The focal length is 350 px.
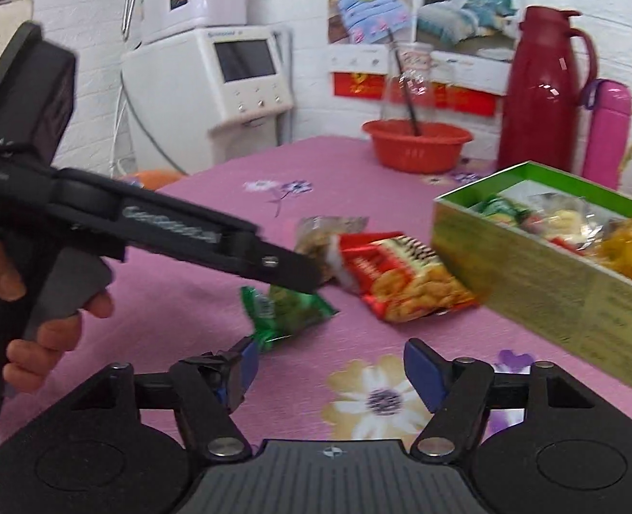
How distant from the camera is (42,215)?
0.110 metres

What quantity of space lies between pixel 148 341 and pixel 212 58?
59.8 cm

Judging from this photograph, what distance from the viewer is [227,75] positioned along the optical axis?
0.644 m

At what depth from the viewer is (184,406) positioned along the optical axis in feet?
0.226

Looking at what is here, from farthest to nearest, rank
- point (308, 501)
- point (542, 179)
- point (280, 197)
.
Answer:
point (280, 197) → point (542, 179) → point (308, 501)

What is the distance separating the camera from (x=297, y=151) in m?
0.659

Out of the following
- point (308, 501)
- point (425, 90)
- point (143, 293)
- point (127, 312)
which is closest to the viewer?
point (308, 501)

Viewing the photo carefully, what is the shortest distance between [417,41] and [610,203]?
1.502 ft

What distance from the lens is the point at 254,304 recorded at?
214 millimetres

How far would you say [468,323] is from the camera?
0.769 feet

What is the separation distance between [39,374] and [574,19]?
30.48 inches

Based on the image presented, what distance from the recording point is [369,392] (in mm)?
192

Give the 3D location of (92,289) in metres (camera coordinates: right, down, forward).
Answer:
(-0.109, 0.016, 0.149)

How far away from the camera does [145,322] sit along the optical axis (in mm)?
250

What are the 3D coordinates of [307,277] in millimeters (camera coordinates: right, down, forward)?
(-4, 10, 168)

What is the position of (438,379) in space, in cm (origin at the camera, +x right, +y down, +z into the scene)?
(3.5, 3.6, 9.5)

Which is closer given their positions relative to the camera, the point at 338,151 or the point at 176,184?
the point at 176,184

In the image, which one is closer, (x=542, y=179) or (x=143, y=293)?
(x=143, y=293)

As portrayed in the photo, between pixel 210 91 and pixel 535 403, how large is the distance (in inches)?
28.35

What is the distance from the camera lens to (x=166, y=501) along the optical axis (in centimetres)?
4.1

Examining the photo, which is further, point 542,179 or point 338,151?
point 338,151

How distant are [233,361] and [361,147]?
0.634 meters

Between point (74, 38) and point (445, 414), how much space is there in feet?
3.784
